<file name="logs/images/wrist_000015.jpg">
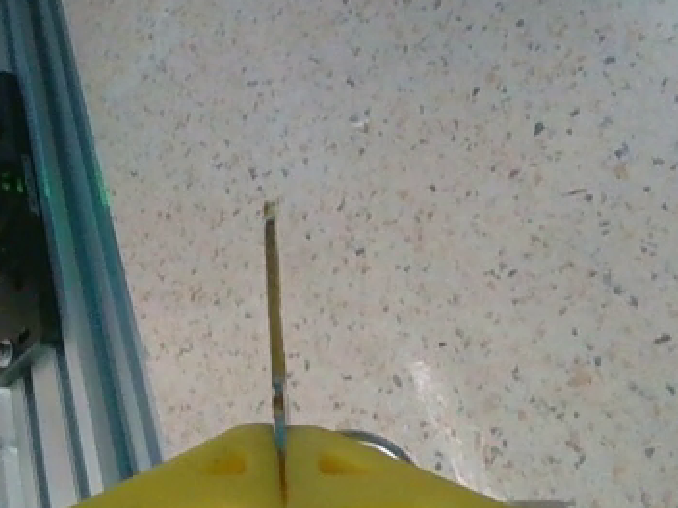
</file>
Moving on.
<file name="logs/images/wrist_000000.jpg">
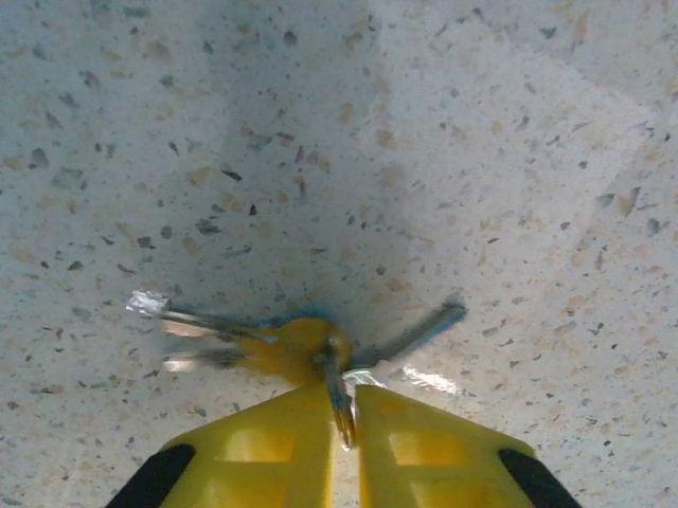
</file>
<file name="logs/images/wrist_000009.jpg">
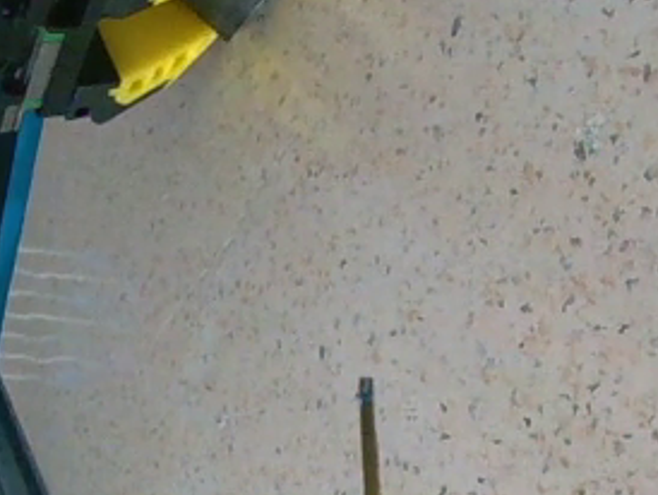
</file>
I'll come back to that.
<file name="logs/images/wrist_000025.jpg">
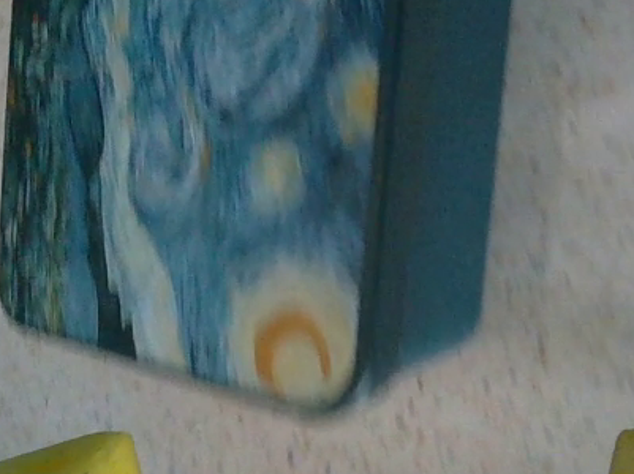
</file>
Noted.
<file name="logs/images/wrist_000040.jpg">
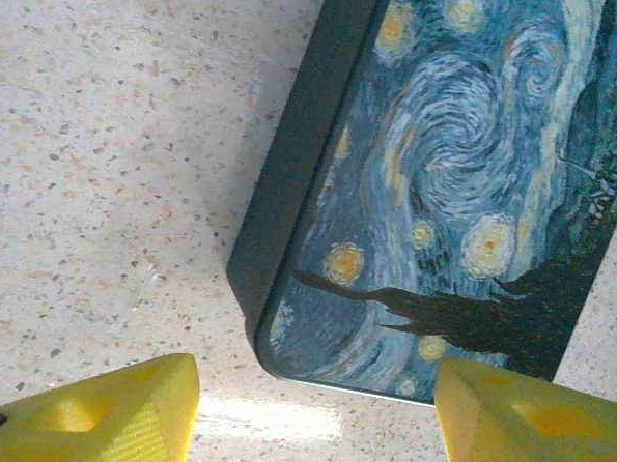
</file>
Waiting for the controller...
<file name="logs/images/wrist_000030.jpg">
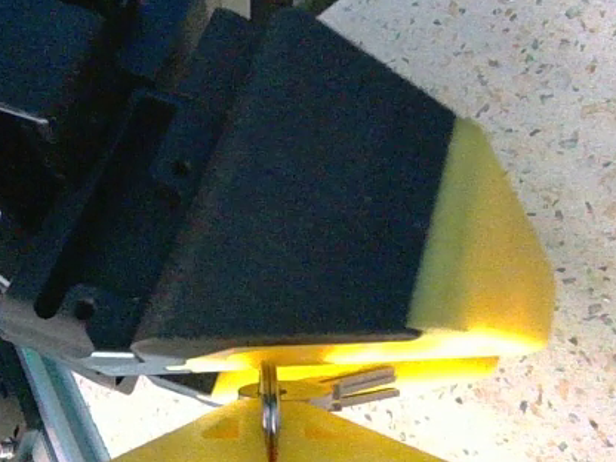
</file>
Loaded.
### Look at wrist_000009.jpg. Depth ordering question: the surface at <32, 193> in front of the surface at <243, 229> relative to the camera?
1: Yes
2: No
2: No

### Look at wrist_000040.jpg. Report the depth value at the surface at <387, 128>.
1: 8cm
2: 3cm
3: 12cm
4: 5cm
3: 12cm

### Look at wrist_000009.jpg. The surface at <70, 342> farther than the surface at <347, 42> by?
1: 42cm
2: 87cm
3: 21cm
3: 21cm

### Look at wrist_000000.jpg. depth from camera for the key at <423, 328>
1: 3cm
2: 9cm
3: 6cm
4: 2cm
2: 9cm

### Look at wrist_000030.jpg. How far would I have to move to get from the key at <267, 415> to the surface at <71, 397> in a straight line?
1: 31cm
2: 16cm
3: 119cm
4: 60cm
1: 31cm

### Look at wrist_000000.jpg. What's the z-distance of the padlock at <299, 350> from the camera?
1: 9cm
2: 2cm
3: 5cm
1: 9cm

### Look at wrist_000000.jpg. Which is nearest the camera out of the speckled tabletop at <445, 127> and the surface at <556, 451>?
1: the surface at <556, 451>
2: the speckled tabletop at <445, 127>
2: the speckled tabletop at <445, 127>

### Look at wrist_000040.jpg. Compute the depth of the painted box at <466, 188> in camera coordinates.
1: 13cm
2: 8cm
1: 13cm

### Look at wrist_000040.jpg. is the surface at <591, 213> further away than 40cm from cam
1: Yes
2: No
2: No

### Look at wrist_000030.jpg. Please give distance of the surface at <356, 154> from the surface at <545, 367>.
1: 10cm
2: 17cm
1: 10cm

